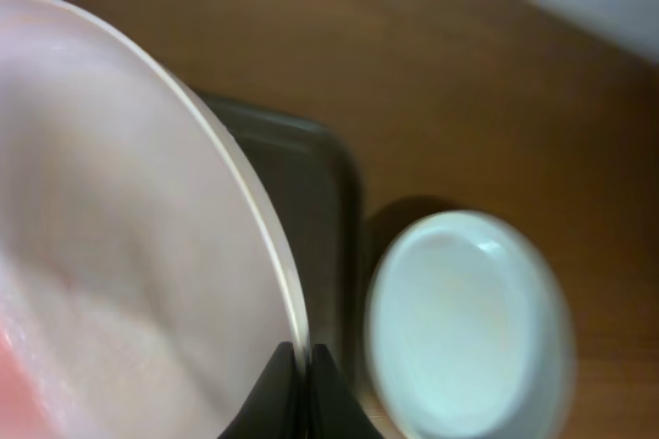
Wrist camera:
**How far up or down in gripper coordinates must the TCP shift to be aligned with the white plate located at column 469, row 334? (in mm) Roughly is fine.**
146 millimeters down

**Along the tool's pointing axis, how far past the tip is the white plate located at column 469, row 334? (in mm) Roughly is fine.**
179 millimeters

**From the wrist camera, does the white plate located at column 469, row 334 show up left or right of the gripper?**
Right

